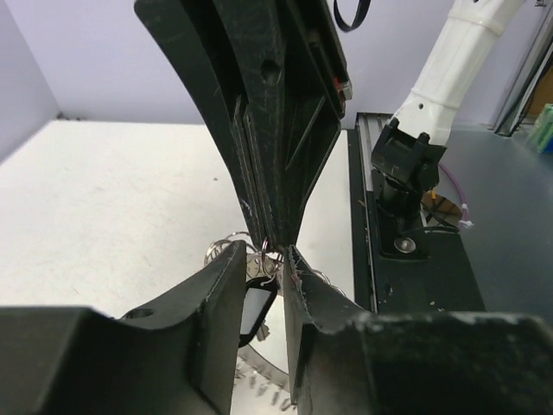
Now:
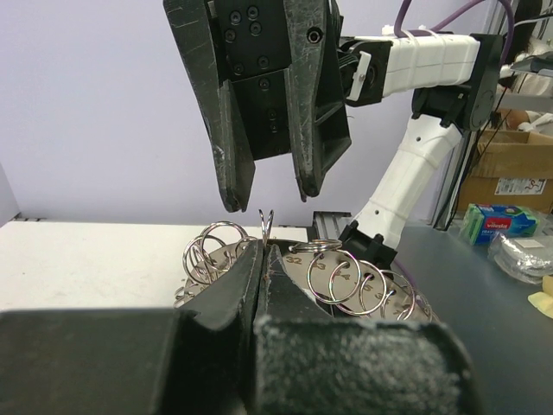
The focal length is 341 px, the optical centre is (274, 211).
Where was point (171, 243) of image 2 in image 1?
[203, 143]
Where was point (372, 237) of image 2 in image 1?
[416, 137]
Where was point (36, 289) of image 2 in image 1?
[78, 183]
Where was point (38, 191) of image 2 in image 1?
[74, 90]
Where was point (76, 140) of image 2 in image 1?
[103, 31]
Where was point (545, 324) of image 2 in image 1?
out of view
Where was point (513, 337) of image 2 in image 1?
out of view
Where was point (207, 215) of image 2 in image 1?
hidden
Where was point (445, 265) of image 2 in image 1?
[502, 175]
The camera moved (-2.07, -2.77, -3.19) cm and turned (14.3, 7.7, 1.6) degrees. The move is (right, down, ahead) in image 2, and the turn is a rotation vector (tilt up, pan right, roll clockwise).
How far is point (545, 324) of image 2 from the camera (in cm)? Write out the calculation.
Match in image 1: out of view, so can't triangulate
Estimated depth ≈ 55.8 cm
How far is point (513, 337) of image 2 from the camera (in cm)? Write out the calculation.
Match in image 1: out of view, so can't triangulate
Estimated depth ≈ 53.3 cm
